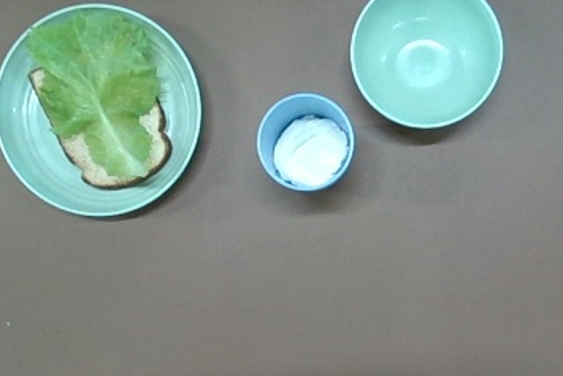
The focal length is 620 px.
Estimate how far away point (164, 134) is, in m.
0.593
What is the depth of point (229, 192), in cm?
60.7
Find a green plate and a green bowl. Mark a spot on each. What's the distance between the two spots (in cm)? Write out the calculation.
Green plate: pixel (30, 148), depth ~ 59.3 cm
Green bowl: pixel (425, 45), depth ~ 57.8 cm
Gap in the image plane ~ 39.2 cm
Depth gap = 59.3 - 57.8 = 1.5 cm
Total distance = sqrt(gap in the image plane**2 + depth gap**2) = sqrt(39.2**2 + 1.5**2) = 39.2 cm
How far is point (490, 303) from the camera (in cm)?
60.6
